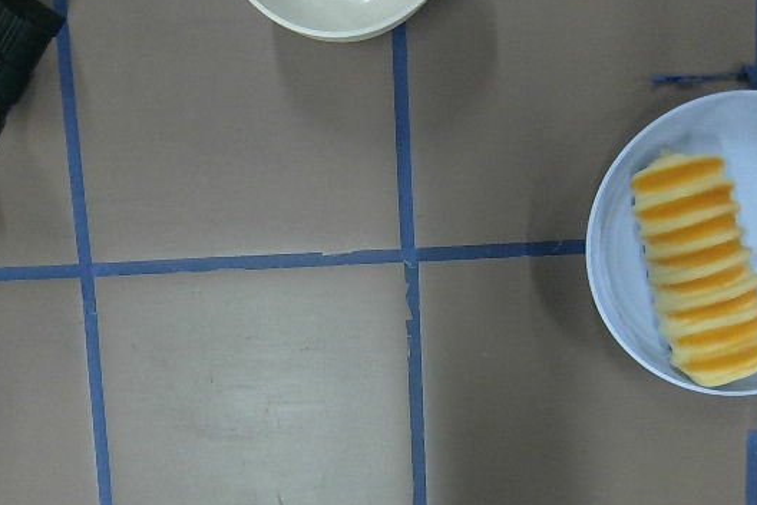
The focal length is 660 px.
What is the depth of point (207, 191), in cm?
48.2
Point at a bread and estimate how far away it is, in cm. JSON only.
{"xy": [711, 310], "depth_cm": 42.5}
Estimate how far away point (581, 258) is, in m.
0.472
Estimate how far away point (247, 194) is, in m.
0.480
